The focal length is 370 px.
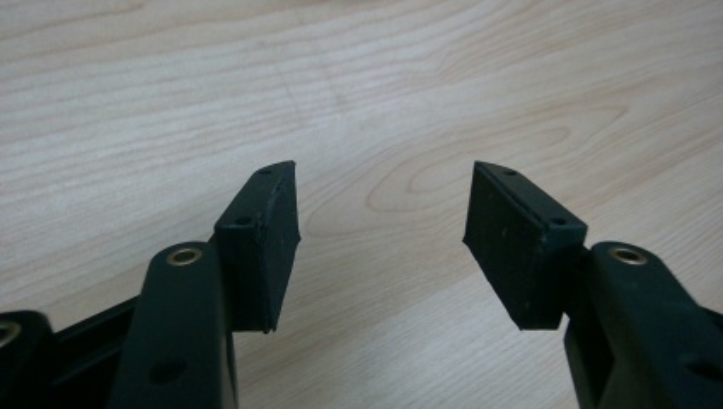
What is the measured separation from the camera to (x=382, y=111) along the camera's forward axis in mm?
182

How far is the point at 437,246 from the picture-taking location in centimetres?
16.6

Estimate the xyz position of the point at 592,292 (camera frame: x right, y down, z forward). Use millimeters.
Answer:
(43, 16, 68)

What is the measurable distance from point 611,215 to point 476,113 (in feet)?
0.290

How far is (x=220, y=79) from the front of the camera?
169mm

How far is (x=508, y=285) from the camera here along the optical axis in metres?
0.089

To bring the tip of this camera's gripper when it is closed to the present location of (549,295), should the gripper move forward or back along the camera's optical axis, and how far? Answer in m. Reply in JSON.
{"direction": "back", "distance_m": 0.028}

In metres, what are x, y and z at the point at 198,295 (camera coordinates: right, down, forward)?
(-0.028, 0.016, 0.063)

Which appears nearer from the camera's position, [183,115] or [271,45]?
[183,115]

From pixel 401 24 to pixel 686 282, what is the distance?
20.2 centimetres

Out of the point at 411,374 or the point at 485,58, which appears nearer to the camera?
the point at 411,374

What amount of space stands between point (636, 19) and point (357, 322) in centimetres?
27.7

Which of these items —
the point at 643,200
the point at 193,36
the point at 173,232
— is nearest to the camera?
the point at 173,232

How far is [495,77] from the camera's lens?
0.206m

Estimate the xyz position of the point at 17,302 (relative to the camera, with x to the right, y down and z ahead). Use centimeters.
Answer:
(-11.8, 3.4, 12.6)

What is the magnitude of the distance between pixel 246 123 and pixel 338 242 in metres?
0.067

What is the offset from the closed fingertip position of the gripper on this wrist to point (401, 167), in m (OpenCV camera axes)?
(0.014, -0.013, 0.067)

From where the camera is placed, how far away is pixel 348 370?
0.466 ft

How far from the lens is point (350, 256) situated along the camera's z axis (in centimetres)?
15.6

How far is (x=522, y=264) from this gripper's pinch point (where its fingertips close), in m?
0.044

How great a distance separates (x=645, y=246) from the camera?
19.1 cm

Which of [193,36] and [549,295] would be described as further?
[193,36]

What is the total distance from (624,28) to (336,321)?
0.875 ft

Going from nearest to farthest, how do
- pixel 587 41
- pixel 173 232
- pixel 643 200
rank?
pixel 173 232
pixel 643 200
pixel 587 41

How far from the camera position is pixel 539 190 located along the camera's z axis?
90 mm

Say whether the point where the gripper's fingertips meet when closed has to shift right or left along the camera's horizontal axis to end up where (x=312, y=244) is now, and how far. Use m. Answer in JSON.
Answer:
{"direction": "left", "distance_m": 0.025}

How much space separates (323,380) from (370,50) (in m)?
0.158
